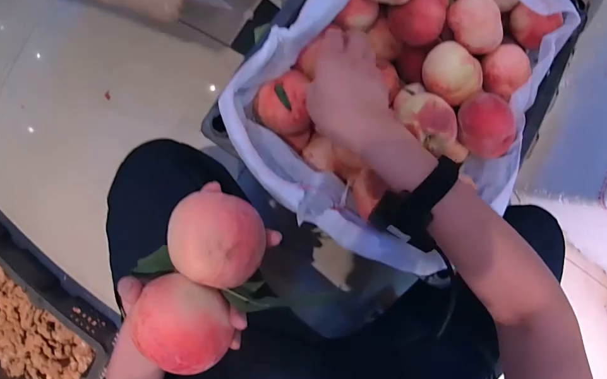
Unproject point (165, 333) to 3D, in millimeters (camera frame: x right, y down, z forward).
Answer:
(-95, 99, 242)

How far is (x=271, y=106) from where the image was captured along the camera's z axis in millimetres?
434

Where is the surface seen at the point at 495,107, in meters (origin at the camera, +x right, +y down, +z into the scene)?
(0.226, -0.096, 0.411)

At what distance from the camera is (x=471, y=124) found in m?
0.429

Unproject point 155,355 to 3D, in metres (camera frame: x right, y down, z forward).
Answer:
(-0.105, 0.118, 0.244)

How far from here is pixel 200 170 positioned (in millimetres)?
519

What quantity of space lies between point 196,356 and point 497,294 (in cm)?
24.2

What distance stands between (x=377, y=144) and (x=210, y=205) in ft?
0.469

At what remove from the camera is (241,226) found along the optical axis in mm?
271

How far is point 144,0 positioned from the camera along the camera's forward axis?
1.485 ft

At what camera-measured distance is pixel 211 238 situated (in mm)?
262

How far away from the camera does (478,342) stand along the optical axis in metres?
0.425

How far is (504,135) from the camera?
412mm

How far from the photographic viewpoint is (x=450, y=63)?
0.434 meters

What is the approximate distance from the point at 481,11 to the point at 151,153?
0.461 meters

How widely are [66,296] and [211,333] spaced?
22.78 inches
